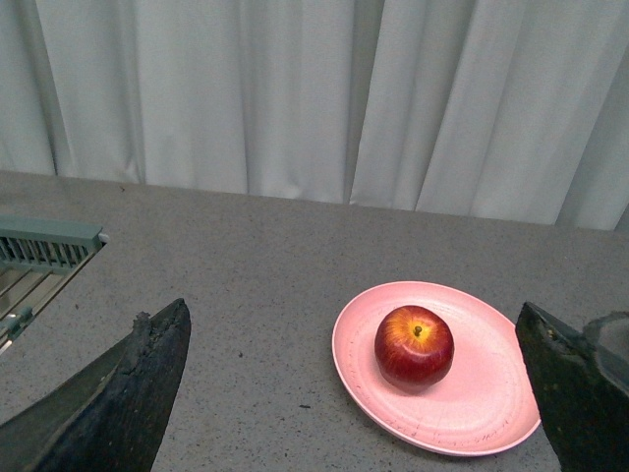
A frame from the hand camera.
Any idea how wide the apple is? Report lengths in inches. Round it. Tell me briefly.

In reality, the apple is 3 inches wide.

Of the grey-green slatted grille at (44, 253) and the plate, which sits deeper in the scene? Answer in a sentence.

Of the grey-green slatted grille at (44, 253) and the plate, the camera is farther from the grey-green slatted grille.

